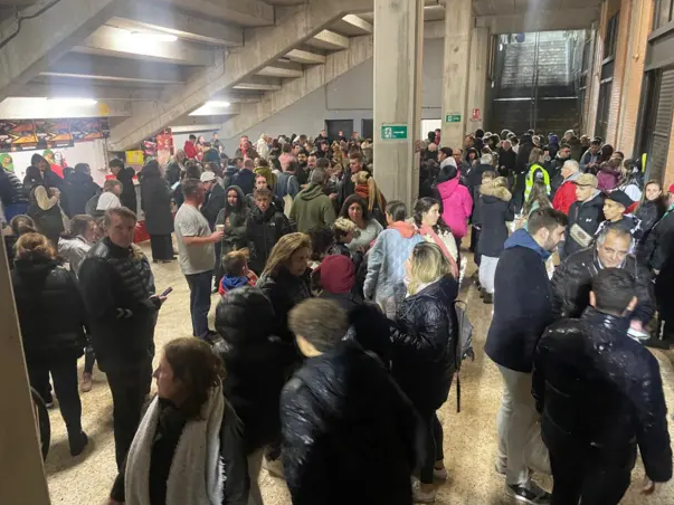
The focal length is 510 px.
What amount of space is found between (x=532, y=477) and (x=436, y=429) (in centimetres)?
83

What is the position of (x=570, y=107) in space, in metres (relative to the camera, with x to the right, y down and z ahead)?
(9.92, -6.15, 21.46)

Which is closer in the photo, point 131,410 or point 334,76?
point 131,410

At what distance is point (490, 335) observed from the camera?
323cm

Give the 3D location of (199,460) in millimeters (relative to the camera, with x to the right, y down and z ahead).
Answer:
(-553, 839, 2054)

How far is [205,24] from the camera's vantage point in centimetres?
1158

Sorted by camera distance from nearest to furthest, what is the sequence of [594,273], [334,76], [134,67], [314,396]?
[314,396] → [594,273] → [134,67] → [334,76]

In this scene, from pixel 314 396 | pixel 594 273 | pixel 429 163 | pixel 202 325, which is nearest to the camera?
pixel 314 396

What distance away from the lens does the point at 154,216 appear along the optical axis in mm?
7773

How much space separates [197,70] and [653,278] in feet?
42.4

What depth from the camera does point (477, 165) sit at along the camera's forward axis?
8157mm

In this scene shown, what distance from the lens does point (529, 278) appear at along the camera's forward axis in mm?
2994

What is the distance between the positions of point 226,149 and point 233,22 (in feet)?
34.4

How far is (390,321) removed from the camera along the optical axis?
2728mm

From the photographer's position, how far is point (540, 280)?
9.86 feet

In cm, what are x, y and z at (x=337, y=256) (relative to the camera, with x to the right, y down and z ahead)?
(0, 2, 324)

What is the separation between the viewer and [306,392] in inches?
76.7

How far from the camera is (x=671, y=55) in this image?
8119mm

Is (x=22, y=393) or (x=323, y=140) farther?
(x=323, y=140)

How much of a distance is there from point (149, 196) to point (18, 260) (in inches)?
179

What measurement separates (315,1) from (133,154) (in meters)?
7.44

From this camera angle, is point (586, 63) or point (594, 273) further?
point (586, 63)

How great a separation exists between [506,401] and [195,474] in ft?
6.68
